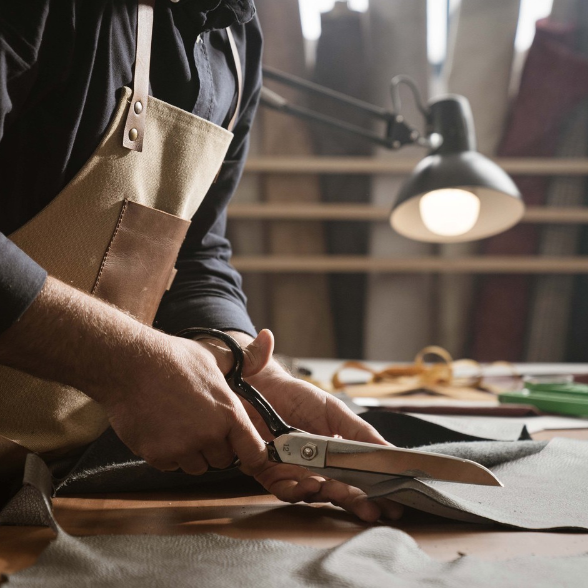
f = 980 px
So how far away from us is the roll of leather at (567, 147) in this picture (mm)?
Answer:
2094
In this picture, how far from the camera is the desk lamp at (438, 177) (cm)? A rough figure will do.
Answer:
131
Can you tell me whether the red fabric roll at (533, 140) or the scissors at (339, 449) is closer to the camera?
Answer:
scissors
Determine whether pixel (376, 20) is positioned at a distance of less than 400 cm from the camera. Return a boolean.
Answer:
True
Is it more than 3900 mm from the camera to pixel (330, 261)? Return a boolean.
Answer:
False
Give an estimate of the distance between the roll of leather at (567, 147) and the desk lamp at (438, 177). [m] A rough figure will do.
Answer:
0.93
